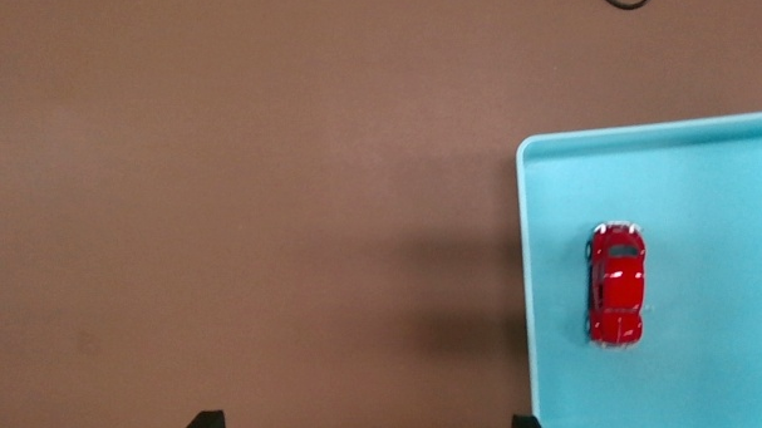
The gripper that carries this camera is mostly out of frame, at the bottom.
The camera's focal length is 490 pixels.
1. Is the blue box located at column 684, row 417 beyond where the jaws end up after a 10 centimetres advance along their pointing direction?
yes
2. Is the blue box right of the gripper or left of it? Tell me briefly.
right
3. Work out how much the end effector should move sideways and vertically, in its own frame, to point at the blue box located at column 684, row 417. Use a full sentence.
It's 27.4 centimetres to the right and 12.8 centimetres down in the gripper's frame.
